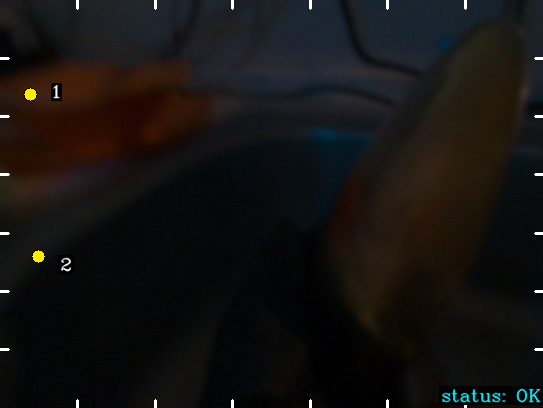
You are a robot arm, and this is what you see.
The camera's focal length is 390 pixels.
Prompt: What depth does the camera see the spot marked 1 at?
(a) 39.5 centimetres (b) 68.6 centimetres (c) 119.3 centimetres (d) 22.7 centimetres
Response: (a) 39.5 centimetres

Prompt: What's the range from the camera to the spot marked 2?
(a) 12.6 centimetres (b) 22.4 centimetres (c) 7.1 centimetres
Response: (b) 22.4 centimetres

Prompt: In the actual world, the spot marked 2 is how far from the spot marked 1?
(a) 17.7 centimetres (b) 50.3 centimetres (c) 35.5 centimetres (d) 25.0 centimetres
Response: (d) 25.0 centimetres

